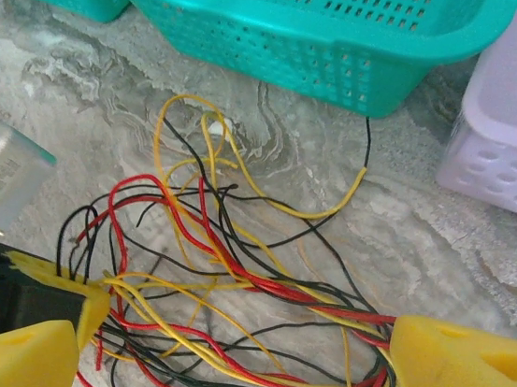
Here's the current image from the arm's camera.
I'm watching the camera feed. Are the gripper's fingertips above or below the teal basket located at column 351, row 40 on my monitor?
The gripper's fingertips appear below the teal basket located at column 351, row 40 in the 2D image.

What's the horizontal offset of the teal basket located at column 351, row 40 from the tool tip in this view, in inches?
From here, 2.1 in right.

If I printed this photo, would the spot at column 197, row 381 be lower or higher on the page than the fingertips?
In the photo, the spot at column 197, row 381 appears lower than the fingertips.

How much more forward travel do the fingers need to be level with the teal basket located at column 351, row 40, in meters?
Roughly 0.107 m.

